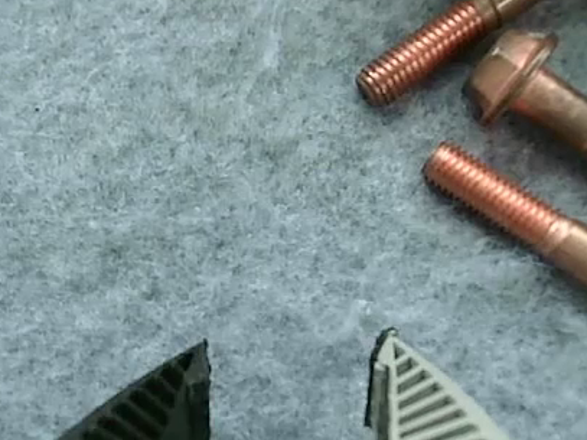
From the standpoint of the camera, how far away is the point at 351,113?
0.479 feet

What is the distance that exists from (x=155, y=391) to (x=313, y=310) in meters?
0.040

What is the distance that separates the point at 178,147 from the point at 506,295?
0.254 feet

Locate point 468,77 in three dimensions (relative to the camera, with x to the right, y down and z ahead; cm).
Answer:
(3.7, -3.0, 14.6)

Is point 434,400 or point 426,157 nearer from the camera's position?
point 434,400

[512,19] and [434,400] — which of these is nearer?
[434,400]

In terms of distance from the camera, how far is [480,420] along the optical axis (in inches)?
4.00

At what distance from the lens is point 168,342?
139 millimetres

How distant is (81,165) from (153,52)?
3.1cm

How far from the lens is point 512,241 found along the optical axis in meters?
0.139

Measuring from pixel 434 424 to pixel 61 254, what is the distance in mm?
89

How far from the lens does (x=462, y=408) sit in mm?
104

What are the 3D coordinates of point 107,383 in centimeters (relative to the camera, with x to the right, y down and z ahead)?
(-4.1, 3.6, 13.8)

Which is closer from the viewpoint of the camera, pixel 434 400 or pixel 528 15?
pixel 434 400

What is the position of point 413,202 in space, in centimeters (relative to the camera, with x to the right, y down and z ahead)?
(2.5, -0.4, 14.2)

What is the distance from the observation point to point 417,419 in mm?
102

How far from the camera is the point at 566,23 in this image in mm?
147

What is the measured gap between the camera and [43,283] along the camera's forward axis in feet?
0.469

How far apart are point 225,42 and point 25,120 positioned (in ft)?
0.164

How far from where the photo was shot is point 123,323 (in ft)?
0.461

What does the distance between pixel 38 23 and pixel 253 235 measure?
73 mm
